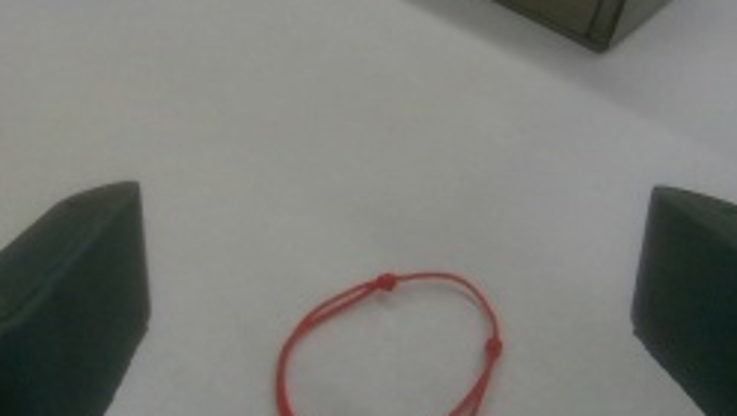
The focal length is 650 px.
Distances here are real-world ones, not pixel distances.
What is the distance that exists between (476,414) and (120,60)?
0.18 metres

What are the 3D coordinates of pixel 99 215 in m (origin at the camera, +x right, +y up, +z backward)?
(-0.034, -0.001, -0.079)

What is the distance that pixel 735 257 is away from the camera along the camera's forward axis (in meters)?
0.08

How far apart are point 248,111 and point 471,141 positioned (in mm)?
79

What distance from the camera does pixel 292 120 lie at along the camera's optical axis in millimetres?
226

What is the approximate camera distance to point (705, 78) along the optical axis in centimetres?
25.3

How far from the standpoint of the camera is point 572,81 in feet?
0.81

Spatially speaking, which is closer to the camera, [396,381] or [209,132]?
[396,381]

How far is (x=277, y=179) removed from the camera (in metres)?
0.21

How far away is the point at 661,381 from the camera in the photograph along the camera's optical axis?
172mm

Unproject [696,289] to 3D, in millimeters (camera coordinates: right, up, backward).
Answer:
(42, -10, -86)

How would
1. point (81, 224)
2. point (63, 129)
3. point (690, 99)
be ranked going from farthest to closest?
point (690, 99) → point (63, 129) → point (81, 224)

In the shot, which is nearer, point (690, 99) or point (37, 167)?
point (37, 167)

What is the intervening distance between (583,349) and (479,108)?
0.10 metres

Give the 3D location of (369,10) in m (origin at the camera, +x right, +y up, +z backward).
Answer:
(0.000, 0.085, -0.273)

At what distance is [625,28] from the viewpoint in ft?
0.84

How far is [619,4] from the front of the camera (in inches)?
9.46

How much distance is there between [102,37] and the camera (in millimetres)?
251

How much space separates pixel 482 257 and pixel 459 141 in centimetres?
4.8

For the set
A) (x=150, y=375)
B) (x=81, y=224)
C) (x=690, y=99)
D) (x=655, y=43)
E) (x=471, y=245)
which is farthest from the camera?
(x=655, y=43)

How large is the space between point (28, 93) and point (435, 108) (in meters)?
0.15

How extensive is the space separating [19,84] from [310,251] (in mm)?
133

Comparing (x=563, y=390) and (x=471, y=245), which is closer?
(x=563, y=390)
